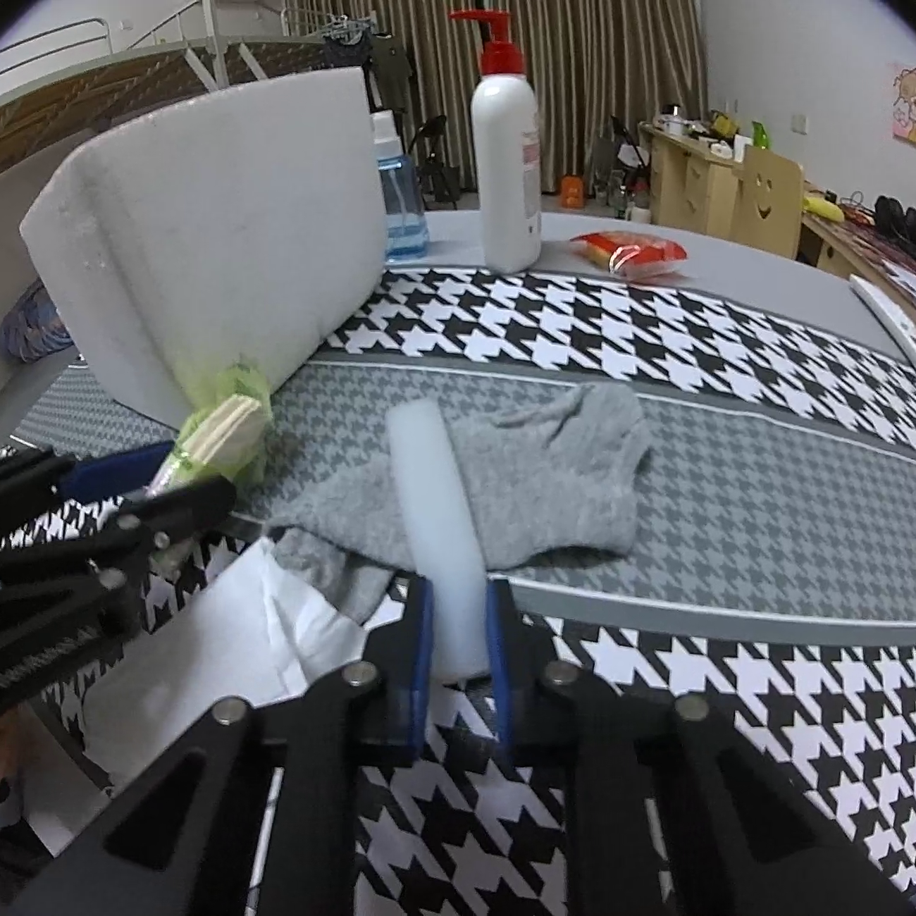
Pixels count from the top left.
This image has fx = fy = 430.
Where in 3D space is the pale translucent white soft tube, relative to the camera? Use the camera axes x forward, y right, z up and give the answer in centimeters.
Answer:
(15.1, -1.2, 0.5)
